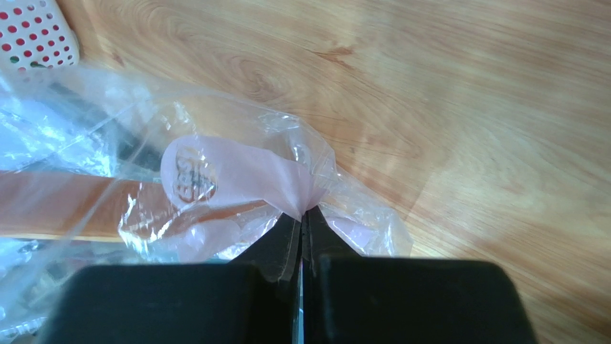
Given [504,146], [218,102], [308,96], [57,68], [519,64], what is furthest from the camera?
[57,68]

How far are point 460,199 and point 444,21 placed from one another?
0.096 m

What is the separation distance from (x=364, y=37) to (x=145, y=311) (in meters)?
0.150

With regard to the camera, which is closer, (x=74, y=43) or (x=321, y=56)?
(x=321, y=56)

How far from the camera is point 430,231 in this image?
201 millimetres

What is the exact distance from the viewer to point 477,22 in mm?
119

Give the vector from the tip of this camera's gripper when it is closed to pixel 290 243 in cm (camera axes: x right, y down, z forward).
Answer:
(-0.3, 0.5, -5.7)

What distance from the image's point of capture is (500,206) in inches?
6.30

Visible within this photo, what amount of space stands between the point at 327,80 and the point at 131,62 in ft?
0.752

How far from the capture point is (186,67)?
0.252 metres

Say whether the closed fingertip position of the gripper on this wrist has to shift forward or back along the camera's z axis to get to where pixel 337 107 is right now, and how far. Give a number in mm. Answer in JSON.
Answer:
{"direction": "forward", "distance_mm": 36}

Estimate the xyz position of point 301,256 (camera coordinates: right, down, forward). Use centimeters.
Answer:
(0.0, 2.4, 8.6)

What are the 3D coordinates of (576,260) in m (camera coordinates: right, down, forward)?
(0.138, 0.045, 0.153)

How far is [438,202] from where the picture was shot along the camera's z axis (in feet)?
0.601

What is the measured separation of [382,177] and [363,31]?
9.0cm

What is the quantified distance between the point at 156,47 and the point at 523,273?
0.312 metres

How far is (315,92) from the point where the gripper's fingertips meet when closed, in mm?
77

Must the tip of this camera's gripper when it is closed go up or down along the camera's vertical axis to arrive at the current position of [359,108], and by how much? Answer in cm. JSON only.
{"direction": "up", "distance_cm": 5.3}

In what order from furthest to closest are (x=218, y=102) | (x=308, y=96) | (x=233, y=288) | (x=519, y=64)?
(x=218, y=102), (x=308, y=96), (x=519, y=64), (x=233, y=288)

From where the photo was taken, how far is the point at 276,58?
190 mm

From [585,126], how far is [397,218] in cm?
11.3

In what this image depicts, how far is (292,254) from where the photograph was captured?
0.274ft

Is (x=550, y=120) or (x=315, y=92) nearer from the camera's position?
(x=550, y=120)

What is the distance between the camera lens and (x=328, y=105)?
0.620 feet

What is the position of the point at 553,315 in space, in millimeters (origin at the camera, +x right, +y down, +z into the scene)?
(151, 86, 182)

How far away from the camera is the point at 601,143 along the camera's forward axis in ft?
0.391

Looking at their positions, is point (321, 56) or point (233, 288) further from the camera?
point (321, 56)
